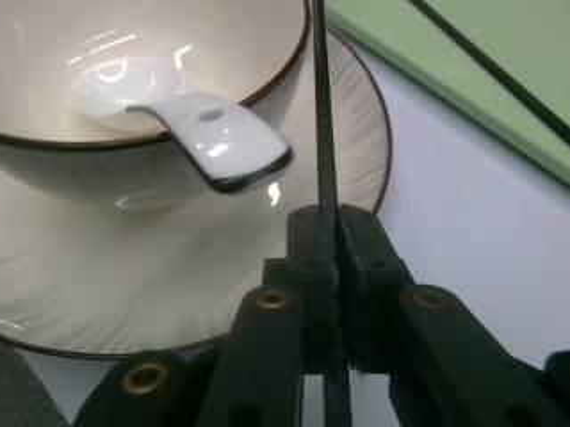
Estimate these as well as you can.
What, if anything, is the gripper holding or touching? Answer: A thin, dark stick like a chopstick
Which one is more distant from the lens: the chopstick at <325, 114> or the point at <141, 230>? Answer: The point at <141, 230>.
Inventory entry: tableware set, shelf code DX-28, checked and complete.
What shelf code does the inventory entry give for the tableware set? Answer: The shelf code for the tableware set is DX-28.
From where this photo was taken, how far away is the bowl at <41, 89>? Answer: 141 millimetres.
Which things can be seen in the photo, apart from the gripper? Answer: Bowl, spoon, plate, two dark sticks, green flat object
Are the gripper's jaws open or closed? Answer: Closed
